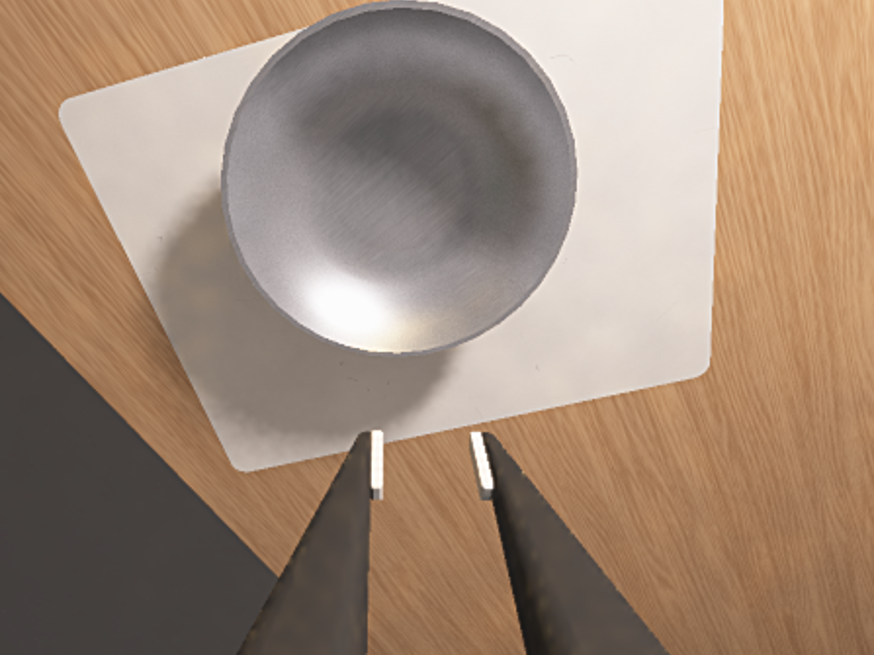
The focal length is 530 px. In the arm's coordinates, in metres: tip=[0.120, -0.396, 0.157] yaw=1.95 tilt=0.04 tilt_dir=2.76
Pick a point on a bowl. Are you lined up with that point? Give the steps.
Bowl: at (399, 178)
Spot straight below the gripper: (390, 205)
Offset right in the picture ~ 0.005 m
Offset up in the picture ~ 0.014 m
Picture right, in the arm's axes = (cos(yaw), sin(yaw)) = (cos(1.95), sin(1.95)) = (-0.370, 0.929)
Picture up, in the arm's axes = (-sin(yaw), cos(yaw)) = (-0.929, -0.370)
Move = offset right * picture right + offset up * picture up = 0.005 * (-0.370, 0.929) + 0.014 * (-0.929, -0.370) = (-0.015, -0.001) m
Target = tip + move = (0.120, -0.396) + (-0.015, -0.001) = (0.105, -0.397) m
Distance to move = sqrt((-0.015)**2 + (-0.001)**2) = 0.015 m
Lined up (within 0.02 m)? 0.015 < 0.02, so yes
